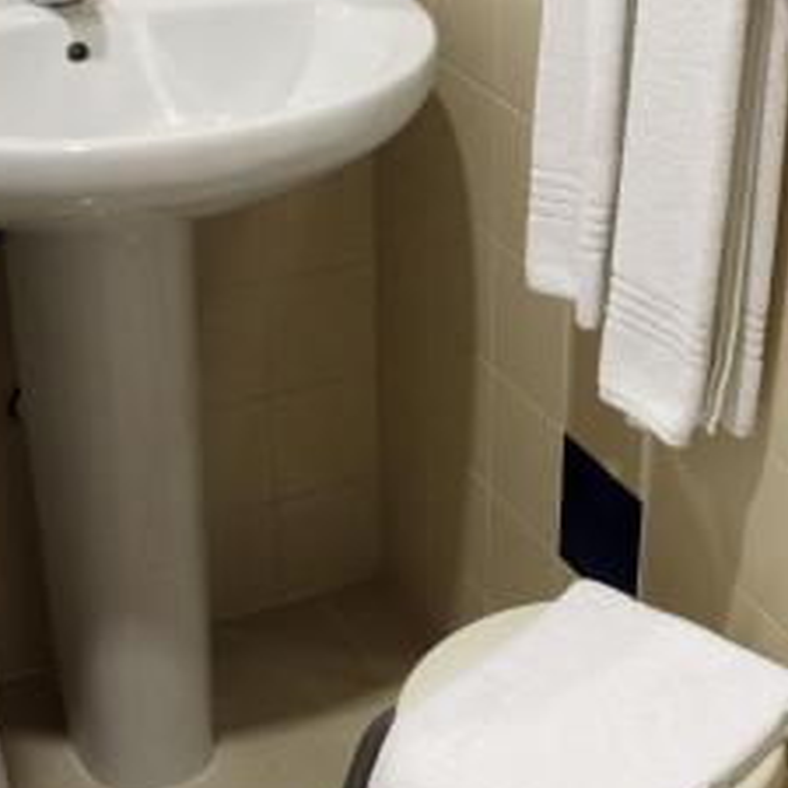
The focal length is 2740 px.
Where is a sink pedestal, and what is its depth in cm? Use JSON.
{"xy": [120, 485], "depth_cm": 254.2}
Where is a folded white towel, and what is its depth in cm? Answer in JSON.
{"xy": [698, 159], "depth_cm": 205.7}
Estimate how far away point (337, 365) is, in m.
2.906
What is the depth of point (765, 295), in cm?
212.7
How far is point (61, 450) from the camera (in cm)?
253.8
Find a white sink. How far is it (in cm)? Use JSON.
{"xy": [124, 250], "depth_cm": 243.0}
